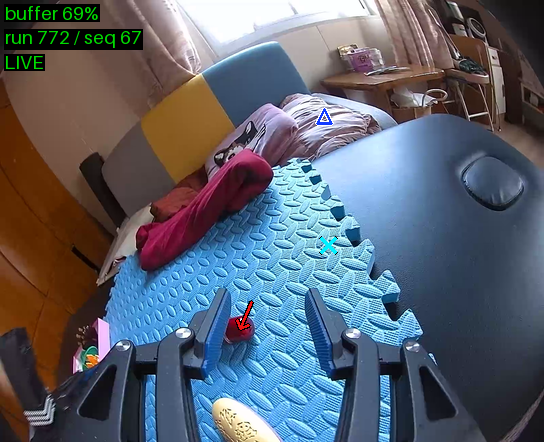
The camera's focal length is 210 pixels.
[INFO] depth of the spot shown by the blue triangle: 18.4 inches
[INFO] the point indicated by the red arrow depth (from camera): 7.2 inches
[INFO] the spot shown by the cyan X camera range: 9.1 inches
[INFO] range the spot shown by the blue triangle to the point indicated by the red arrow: 20.6 inches
